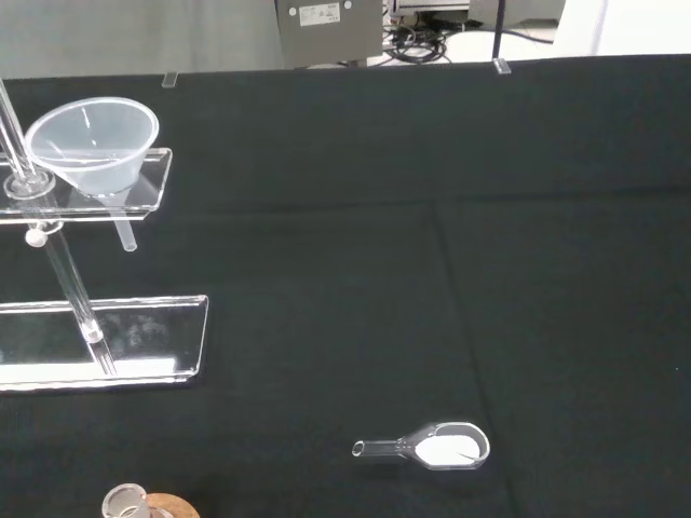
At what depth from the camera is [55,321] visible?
633mm

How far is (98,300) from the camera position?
65.3cm

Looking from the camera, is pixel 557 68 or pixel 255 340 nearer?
pixel 255 340

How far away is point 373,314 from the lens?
0.64m

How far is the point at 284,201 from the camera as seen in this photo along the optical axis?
770 mm

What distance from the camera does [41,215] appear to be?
46.7cm

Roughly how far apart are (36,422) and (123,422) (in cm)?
7.2

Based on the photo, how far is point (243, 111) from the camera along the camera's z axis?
35.96 inches

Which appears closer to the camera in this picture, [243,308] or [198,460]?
[198,460]

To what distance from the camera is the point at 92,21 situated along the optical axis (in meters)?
1.58

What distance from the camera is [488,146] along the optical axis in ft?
2.79

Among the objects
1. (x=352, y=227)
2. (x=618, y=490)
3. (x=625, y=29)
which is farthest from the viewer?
(x=625, y=29)

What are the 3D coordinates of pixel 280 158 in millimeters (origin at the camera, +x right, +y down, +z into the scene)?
(-87, -129, 834)

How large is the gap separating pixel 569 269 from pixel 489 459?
9.71 inches

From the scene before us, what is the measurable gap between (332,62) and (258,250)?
1.08 meters

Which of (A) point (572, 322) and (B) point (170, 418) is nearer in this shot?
(B) point (170, 418)

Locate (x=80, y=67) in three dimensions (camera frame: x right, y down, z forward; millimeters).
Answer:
(-662, -477, 1642)

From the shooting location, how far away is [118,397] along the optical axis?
57.1 centimetres

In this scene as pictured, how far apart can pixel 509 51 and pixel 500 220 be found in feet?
5.10

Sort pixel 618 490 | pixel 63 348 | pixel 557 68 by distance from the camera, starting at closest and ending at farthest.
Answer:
1. pixel 618 490
2. pixel 63 348
3. pixel 557 68

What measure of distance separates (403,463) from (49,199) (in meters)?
0.33

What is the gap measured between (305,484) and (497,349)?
216mm

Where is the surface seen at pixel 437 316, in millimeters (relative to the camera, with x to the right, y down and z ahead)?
(86, 55, 638)
